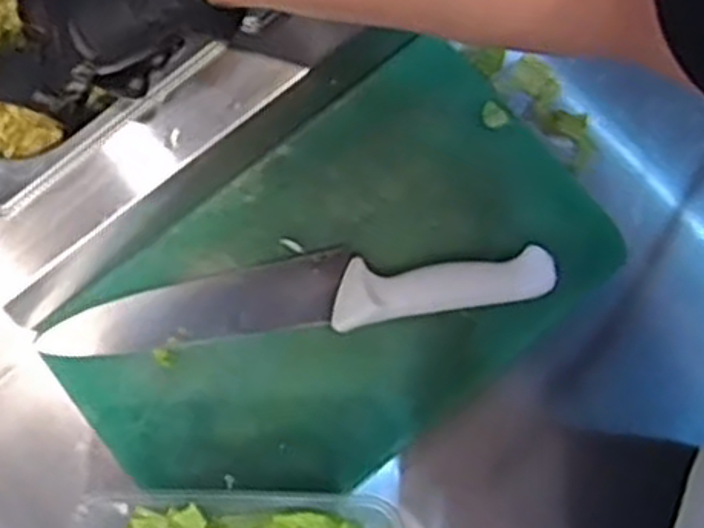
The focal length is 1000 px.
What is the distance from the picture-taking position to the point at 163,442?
0.61 m

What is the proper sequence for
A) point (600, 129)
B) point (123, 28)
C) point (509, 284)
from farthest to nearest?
point (600, 129) → point (509, 284) → point (123, 28)

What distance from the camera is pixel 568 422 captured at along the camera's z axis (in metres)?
0.64

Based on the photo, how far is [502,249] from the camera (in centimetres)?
63.8

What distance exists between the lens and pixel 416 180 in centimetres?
64.9

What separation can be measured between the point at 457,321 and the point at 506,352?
0.127 ft

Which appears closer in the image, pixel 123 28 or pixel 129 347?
pixel 123 28

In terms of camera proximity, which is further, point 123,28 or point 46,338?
point 46,338

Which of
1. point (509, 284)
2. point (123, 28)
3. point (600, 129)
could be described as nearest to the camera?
point (123, 28)

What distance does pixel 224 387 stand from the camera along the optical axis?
0.61 metres

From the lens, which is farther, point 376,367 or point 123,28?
point 376,367

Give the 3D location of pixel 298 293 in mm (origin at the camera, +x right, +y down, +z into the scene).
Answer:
(-33, 19, 621)

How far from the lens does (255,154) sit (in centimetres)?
65.0

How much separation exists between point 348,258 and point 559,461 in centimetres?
18.8

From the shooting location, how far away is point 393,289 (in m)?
0.60

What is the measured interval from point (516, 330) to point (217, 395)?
19.3 centimetres

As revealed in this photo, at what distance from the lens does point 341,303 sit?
0.61 metres

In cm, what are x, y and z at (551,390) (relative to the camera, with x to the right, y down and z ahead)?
(12.9, 8.2, 64.0)

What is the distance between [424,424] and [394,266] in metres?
0.10

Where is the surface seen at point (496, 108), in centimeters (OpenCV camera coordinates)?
(9.4, -10.2, 65.0)

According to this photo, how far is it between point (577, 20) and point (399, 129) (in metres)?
0.23

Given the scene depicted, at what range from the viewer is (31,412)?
66.3 cm

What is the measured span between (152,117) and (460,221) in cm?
20.4
